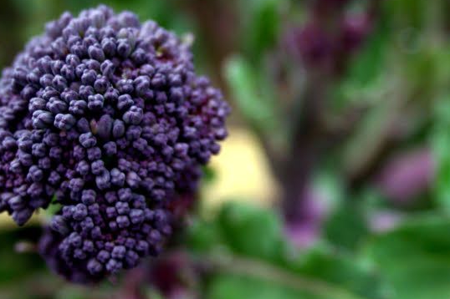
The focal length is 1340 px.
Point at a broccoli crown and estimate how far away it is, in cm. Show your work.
Position in the image: (100, 139)
Edges: (70, 277), (125, 12)
Size in the image = √((125 − 70)² + (277 − 12)²) = 271 px
Actual size ≈ 5.4 cm
Distance = focal length × actual size / size in the image = 1340 × 5.4 / 271 = 26.7 cm
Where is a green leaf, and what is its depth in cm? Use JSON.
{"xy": [291, 282], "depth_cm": 34.6}
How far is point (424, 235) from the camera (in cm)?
34.6
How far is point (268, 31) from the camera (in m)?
0.408
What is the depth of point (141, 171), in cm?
26.6
